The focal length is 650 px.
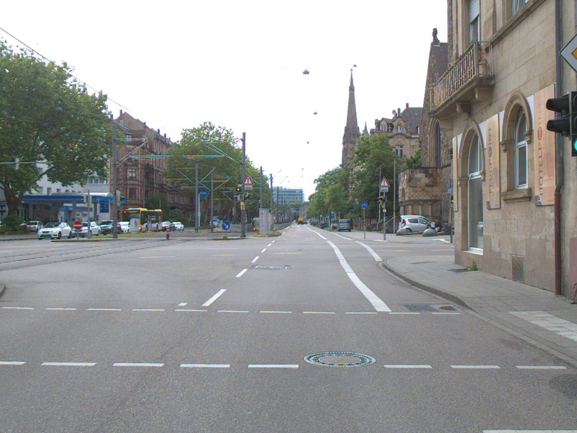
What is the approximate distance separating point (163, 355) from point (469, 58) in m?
12.5

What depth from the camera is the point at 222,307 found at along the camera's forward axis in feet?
36.3

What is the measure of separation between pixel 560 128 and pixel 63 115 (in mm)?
67046

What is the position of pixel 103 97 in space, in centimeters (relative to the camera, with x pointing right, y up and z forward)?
(-2233, 1379, 7914)

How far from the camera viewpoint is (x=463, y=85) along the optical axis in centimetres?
1734

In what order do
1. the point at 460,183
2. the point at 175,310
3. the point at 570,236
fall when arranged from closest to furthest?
1. the point at 175,310
2. the point at 570,236
3. the point at 460,183

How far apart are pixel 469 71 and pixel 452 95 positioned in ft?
5.94

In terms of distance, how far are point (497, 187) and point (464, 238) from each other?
12.4 ft

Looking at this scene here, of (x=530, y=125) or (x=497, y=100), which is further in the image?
(x=497, y=100)

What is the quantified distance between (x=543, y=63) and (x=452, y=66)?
5.89 meters

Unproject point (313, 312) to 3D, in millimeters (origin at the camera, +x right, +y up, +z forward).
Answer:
(421, -1496, 10599)

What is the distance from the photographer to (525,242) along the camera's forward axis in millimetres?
13885

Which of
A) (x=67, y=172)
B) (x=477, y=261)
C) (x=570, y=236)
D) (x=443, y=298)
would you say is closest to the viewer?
(x=570, y=236)

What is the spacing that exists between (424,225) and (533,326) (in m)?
54.0

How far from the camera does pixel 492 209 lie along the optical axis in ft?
53.5

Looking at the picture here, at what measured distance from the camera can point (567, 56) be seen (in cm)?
836

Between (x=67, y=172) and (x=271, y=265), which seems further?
(x=67, y=172)

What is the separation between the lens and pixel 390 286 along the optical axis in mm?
15612

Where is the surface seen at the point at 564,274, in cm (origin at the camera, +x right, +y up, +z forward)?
(514, -104, 1187)

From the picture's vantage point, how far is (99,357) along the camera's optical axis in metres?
7.02

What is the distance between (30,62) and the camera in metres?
67.2

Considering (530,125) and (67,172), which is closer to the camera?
(530,125)

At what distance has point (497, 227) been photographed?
15887 mm
